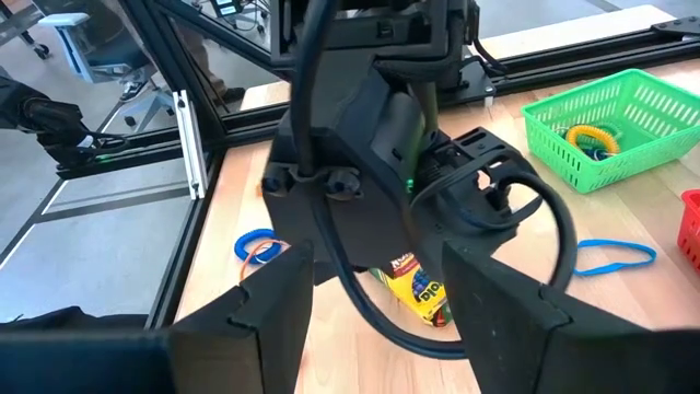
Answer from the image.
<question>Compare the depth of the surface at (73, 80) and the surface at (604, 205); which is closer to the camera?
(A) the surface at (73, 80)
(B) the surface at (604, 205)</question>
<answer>(B)</answer>
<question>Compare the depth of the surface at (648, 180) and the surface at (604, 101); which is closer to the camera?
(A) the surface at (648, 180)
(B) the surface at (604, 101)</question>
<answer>(A)</answer>
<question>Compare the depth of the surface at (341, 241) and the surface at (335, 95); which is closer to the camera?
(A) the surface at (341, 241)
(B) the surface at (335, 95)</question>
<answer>(B)</answer>
